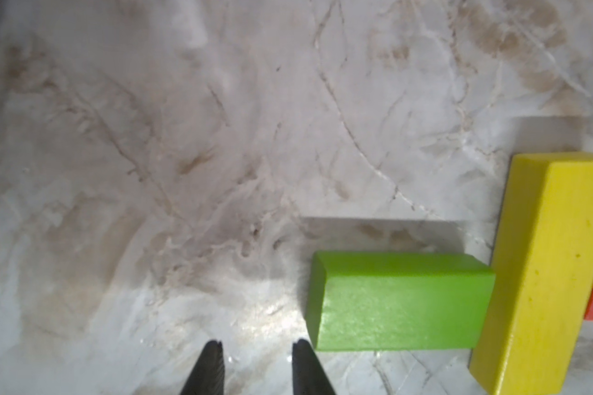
Input: How do I get my jaws over to the yellow block located at <546, 239>? Need all three directions. In centimetres, please.
Output: 9.6 centimeters to the right, 2.6 centimeters up and 2.1 centimeters forward to get there.
Input: Tell me if the green block located at <401, 300> is further right than the fingers.
Output: Yes
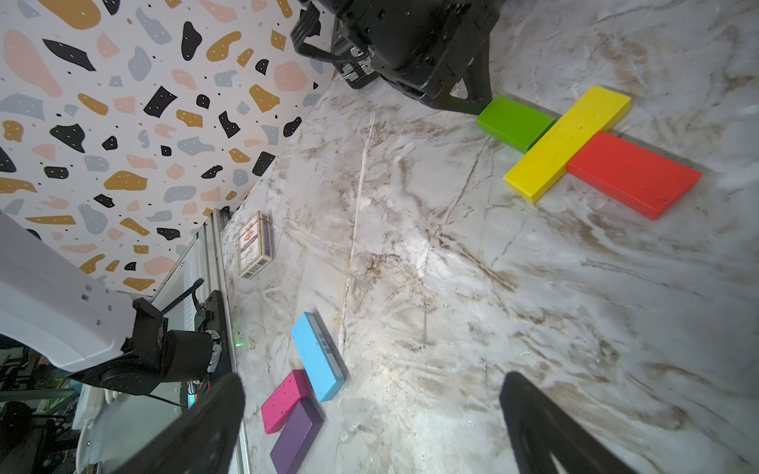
Input: How do I get my jaws over to the yellow block located at <567, 143>? Need all three directions. In centimetres, please.
Output: 14.4 centimeters to the right, 5.6 centimeters up and 14.6 centimeters forward to get there.
Input: Tell me if the card box located at <255, 243> is further right than the fingers.
Output: No
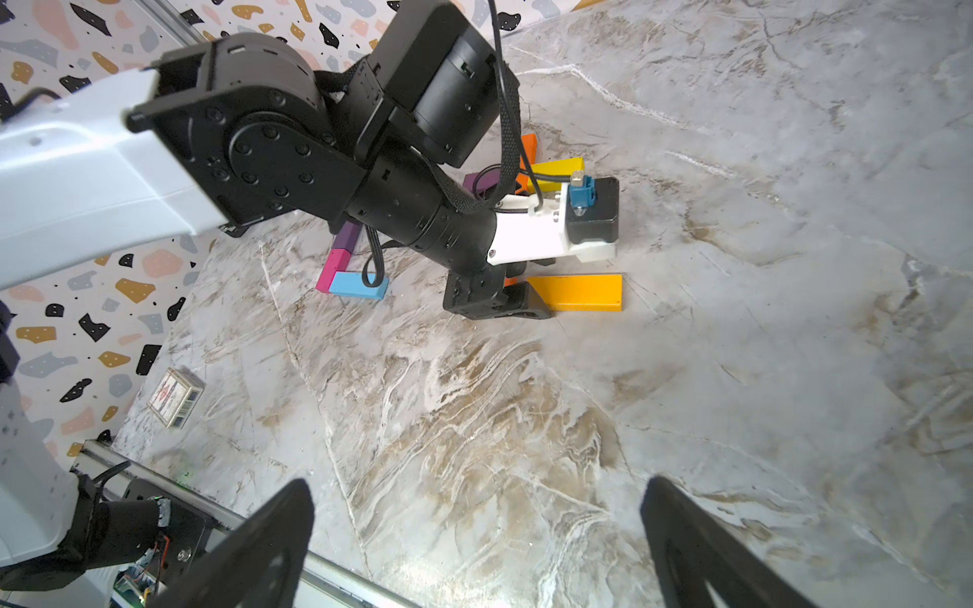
Input: Tell me if the orange block located at <578, 292> is further right than the fingers.
Output: Yes
